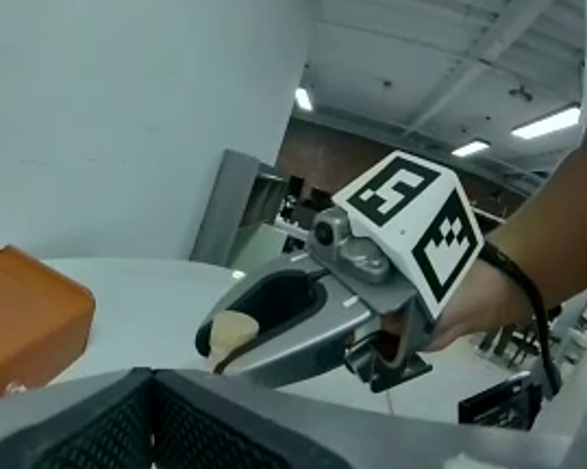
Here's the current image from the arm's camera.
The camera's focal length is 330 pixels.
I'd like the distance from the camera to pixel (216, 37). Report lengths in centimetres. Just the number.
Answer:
80.8
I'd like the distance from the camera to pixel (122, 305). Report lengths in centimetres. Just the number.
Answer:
45.8
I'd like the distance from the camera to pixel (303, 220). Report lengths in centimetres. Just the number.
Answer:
417.2
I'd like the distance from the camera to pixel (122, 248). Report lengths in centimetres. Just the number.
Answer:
74.0
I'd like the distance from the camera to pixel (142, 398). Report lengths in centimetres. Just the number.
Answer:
9.0
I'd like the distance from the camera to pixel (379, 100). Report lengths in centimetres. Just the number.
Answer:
496.5
